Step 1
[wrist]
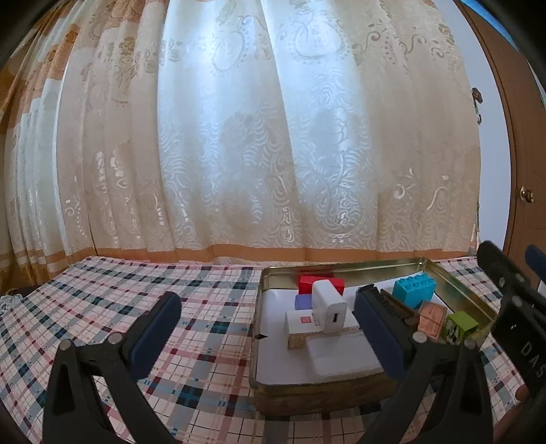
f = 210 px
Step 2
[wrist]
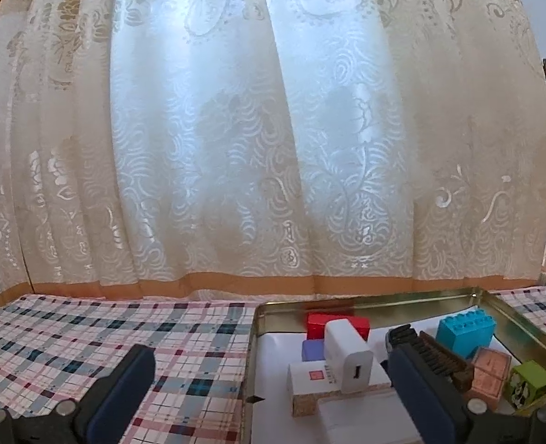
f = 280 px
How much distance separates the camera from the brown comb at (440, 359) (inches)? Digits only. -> 7
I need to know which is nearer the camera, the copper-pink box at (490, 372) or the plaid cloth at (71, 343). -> copper-pink box
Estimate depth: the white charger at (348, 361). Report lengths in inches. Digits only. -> 7
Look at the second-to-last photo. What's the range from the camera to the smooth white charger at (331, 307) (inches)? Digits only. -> 7
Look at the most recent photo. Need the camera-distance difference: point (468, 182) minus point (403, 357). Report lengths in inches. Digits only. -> 10
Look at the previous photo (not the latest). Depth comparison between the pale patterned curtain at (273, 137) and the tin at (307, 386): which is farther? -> pale patterned curtain
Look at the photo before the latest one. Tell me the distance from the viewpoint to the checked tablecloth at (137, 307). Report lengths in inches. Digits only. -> 11
